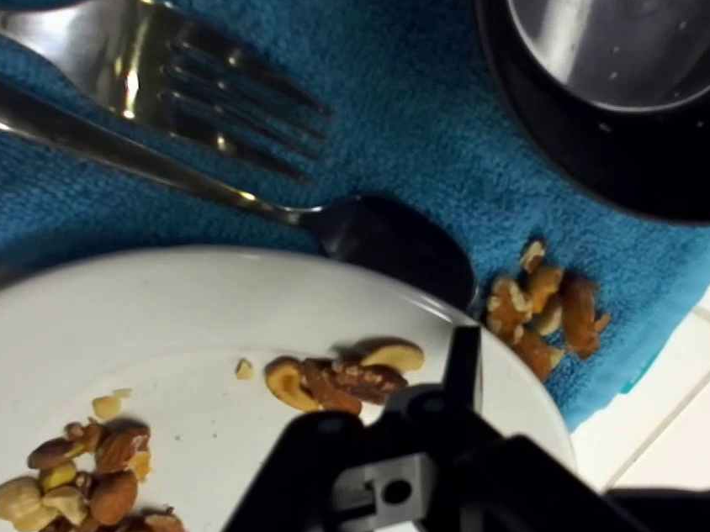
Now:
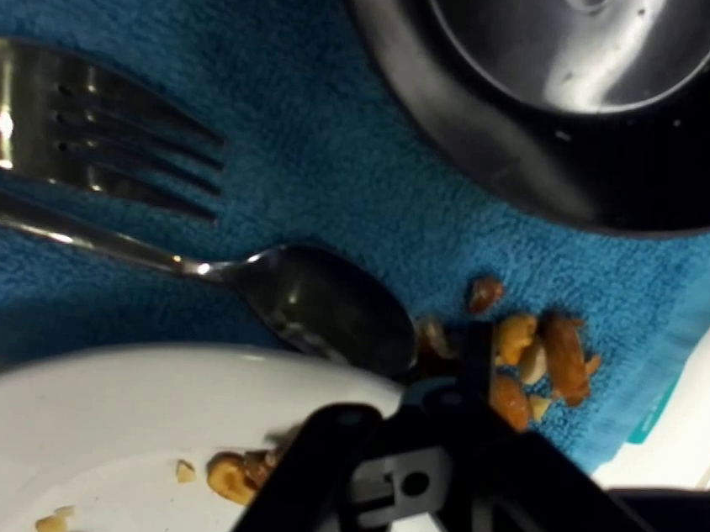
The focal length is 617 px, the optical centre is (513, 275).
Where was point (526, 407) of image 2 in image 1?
[547, 354]
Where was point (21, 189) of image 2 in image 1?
[123, 131]
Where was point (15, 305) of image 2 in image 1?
[107, 233]
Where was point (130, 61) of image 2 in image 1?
[241, 27]
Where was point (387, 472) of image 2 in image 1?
on the gripper
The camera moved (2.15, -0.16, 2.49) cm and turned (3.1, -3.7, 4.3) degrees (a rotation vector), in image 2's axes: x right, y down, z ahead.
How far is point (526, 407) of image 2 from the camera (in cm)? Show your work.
In image 1: (547, 354)
Lens distortion: small
Corrected for the turn = (547, 354) rotated by (-3.1, 3.7, -4.3) degrees = (595, 384)
Parallax in x = 595 - 526 = 69 px
Pixels from centre = 595 - 513 = 82 px
Depth = (focal length * move right - pixels from centre * move ahead) / parallax = (617 * 2.15 - 82 * 2.49) / 69 = (1326.55 - 204.18) / 69 = 1122.37 / 69 = 16.3 cm
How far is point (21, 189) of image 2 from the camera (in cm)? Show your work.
In image 1: (123, 131)
Lens distortion: small
Corrected for the turn = (123, 131) rotated by (-3.1, 3.7, -4.3) degrees = (172, 197)
Parallax in x = 172 - 21 = 151 px
Pixels from centre = 172 - 513 = -341 px
Depth = (focal length * move right - pixels from centre * move ahead) / parallax = (617 * 2.15 - (-341) * 2.49) / 151 = (1326.55 - (-849.09)) / 151 = 2175.64 / 151 = 14.4 cm
